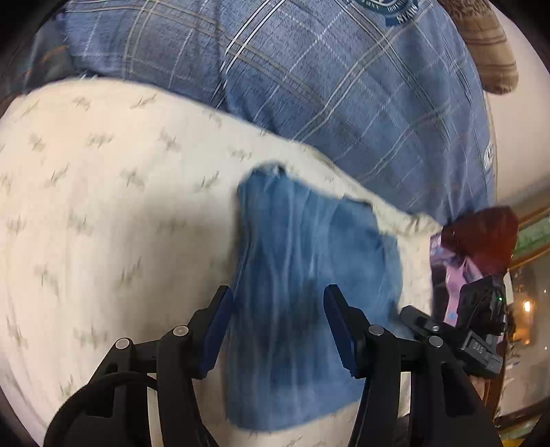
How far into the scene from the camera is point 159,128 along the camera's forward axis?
129mm

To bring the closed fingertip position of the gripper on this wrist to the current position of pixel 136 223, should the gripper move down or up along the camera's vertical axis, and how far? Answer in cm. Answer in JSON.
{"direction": "up", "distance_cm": 4.1}

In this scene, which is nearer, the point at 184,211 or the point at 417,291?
the point at 184,211

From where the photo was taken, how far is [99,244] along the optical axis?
0.090 metres

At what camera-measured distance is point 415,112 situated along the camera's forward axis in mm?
203

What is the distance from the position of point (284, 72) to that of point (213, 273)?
7.48 inches

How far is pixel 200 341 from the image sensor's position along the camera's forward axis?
2.75 inches

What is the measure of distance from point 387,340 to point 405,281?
344 millimetres

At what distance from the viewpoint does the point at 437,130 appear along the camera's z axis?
0.219 metres

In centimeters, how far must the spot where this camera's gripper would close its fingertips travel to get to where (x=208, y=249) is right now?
5.1

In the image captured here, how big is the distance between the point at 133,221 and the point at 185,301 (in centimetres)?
5.8

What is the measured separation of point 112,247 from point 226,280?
0.078 meters

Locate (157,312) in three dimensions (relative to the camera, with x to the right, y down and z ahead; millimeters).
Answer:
(-69, 46, 102)

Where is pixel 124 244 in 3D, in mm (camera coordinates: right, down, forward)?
(-90, 7, 100)

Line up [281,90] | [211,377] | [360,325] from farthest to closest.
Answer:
1. [281,90]
2. [211,377]
3. [360,325]

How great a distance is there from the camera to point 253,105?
18.3 centimetres

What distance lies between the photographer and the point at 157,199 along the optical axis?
121 millimetres

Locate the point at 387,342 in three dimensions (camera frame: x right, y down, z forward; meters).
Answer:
(0.042, 0.041, 0.064)

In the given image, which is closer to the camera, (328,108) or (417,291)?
(328,108)

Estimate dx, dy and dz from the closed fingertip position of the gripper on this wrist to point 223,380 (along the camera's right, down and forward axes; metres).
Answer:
(-0.034, 0.060, -0.022)

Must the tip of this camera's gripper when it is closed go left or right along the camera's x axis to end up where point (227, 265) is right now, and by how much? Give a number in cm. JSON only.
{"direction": "left", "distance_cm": 3.4}

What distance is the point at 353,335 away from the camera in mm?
74

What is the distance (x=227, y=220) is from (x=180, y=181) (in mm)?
45

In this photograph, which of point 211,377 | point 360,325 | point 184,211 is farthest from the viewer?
point 184,211

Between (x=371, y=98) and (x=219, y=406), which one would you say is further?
(x=371, y=98)

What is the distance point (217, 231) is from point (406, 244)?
380mm

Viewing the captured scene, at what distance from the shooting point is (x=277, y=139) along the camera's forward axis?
0.217m
